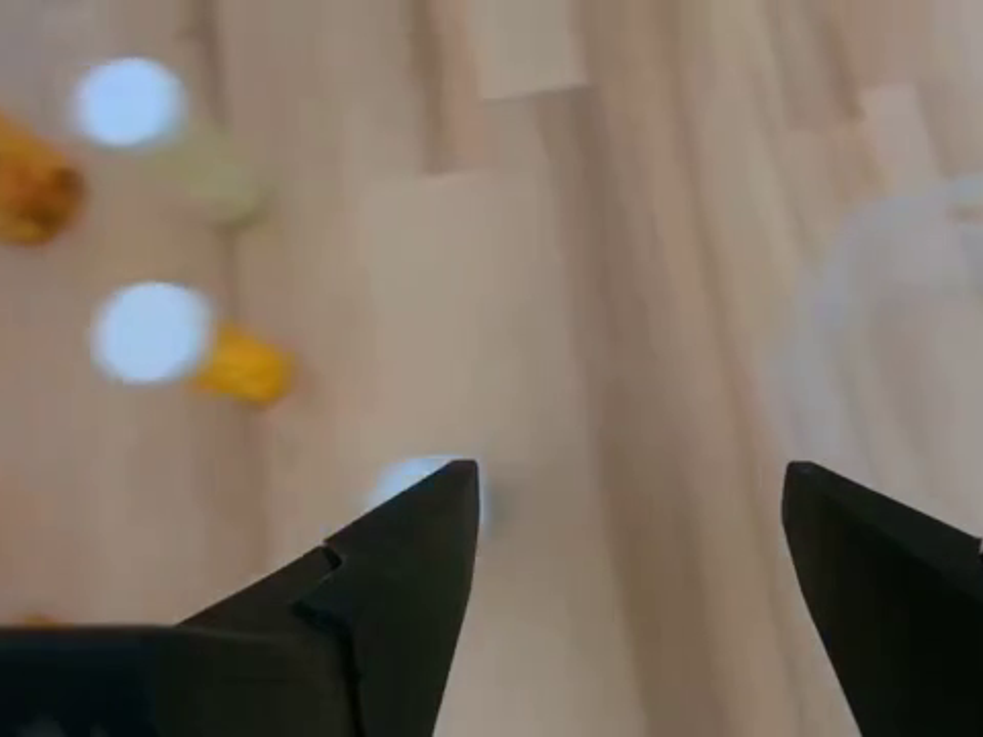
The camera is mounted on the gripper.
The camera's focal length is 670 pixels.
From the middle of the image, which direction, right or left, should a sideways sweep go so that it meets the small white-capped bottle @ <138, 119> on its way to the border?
Left
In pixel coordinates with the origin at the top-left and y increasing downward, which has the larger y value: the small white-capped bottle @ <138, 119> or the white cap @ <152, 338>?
The white cap
